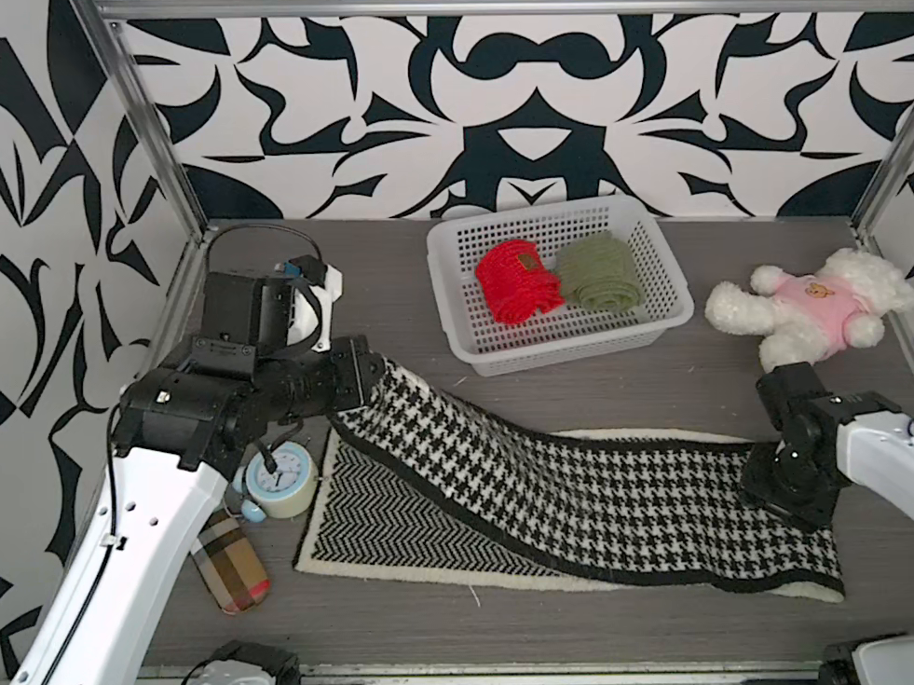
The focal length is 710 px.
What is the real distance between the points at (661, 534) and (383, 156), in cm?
71.6
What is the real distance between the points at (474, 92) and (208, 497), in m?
0.764
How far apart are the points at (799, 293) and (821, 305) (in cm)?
3.8
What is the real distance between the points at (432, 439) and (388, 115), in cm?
55.7
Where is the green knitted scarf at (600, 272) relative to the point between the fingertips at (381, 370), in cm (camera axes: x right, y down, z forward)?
27.1, -11.1, 33.1
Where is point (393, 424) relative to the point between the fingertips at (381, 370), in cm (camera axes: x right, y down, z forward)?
0.9, 6.0, 2.4
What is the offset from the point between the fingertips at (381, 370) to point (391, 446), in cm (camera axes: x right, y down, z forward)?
0.6, 8.6, 3.2
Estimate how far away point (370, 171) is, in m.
1.189
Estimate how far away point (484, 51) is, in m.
1.016
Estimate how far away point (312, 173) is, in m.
1.185
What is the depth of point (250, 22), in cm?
97.9
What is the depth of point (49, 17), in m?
0.876
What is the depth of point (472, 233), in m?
1.094
